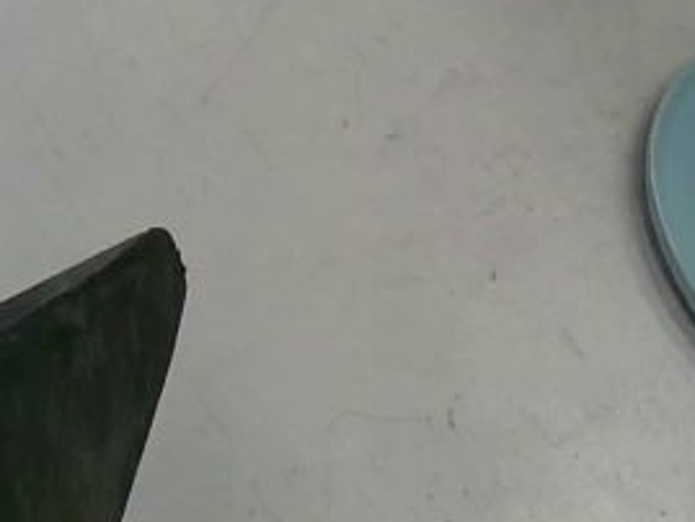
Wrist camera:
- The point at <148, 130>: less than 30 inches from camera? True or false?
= True.
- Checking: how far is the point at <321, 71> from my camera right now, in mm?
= 391
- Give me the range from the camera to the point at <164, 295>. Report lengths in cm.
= 14.9
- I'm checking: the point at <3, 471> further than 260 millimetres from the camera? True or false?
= False.
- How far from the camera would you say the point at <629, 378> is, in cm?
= 34.5
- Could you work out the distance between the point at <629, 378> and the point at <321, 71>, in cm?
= 16.3
